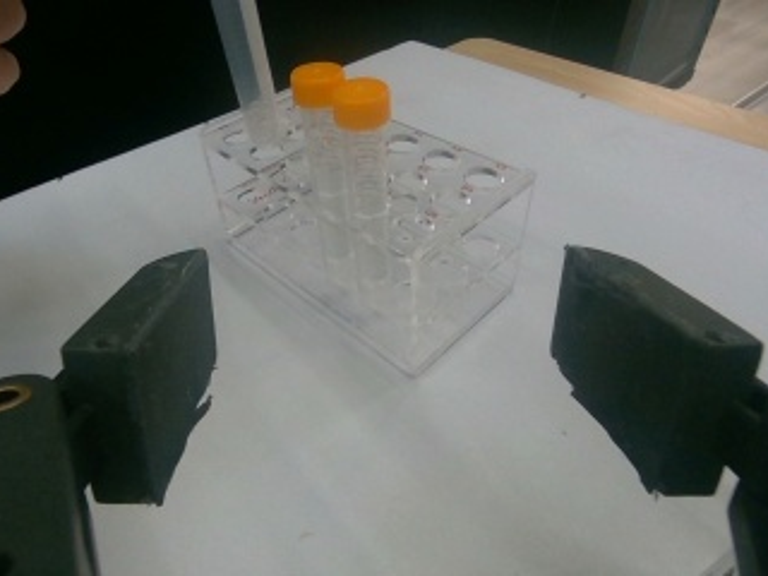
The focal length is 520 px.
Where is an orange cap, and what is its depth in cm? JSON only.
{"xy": [363, 92], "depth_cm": 18.4}
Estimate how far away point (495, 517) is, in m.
0.194
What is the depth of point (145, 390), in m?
0.072
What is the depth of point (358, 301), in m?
0.265
